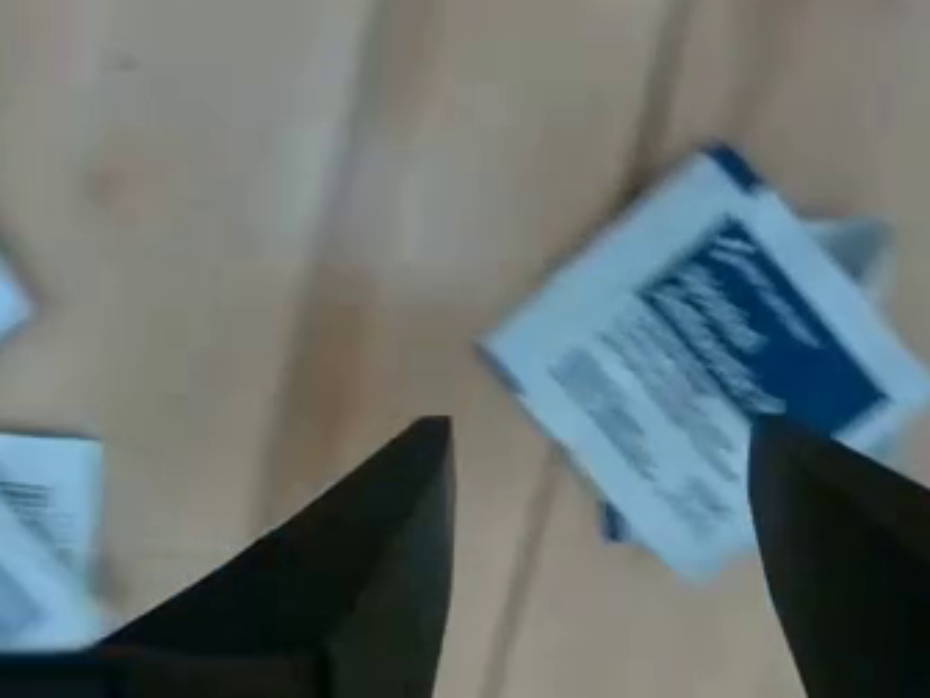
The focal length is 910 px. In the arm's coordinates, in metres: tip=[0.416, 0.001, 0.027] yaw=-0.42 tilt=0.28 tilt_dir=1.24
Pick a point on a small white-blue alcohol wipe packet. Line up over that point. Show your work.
Small white-blue alcohol wipe packet: pixel (698, 328)
Spot straight below the gripper: (610, 418)
Error right in the picture ≈ 0.013 m
Error up in the picture ≈ 0.013 m
Picture right, in the arm's axes = (cos(yaw), sin(yaw)) = (cos(-0.42), sin(-0.42)) = (0.913, -0.408)
Picture up, in the arm's axes = (-sin(yaw), cos(yaw)) = (0.408, 0.913)
Move = error right · picture right + error up · picture up = 0.013 · (0.913, -0.408) + 0.013 · (0.408, 0.913) = (0.017, 0.007) m
Target = tip + move = (0.416, 0.001) + (0.017, 0.007) = (0.433, 0.008) m
Length of the move = √(0.017² + 0.007²) = 0.018 m
Lined up to begin with (within 0.02 m)? 0.018 < 0.02, so yes
